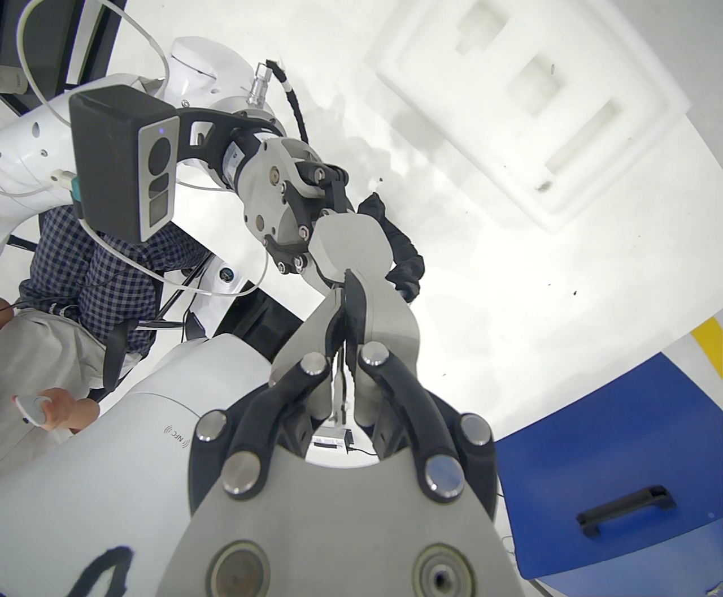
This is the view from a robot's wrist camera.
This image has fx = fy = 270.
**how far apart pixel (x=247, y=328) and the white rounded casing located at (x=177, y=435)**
About 0.60m

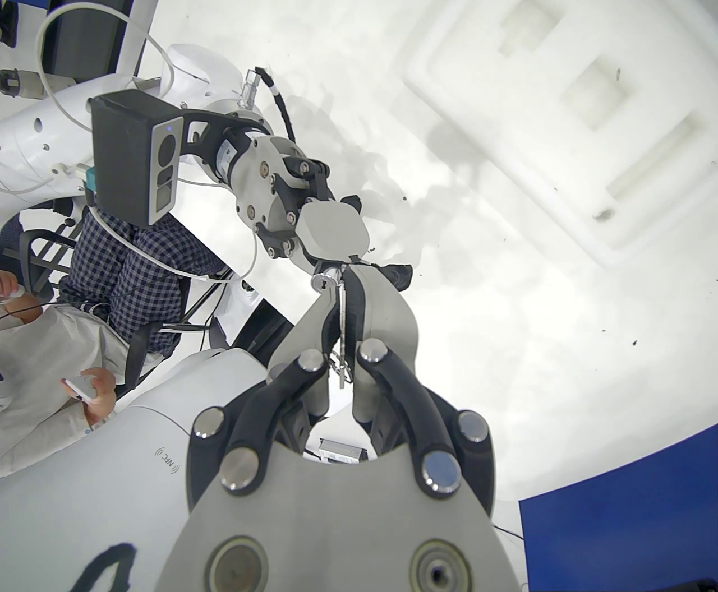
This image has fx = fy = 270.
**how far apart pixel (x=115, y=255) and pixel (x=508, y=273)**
About 0.89m

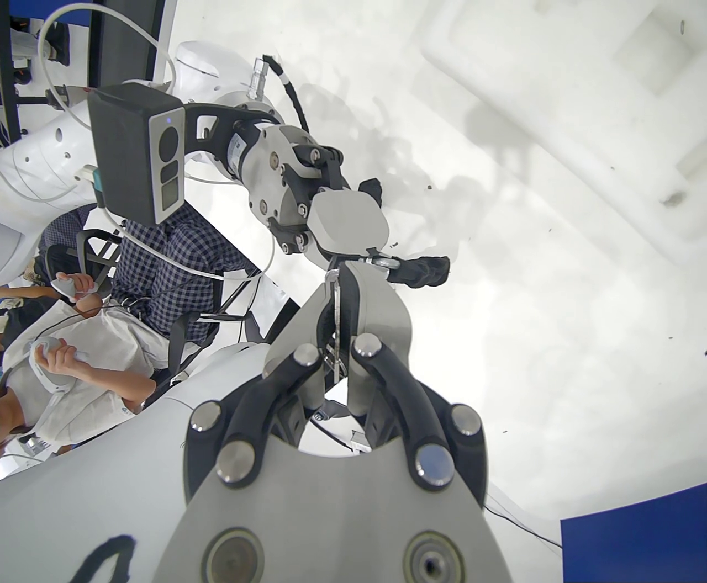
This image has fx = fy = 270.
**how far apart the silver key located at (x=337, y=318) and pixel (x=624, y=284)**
About 0.33m

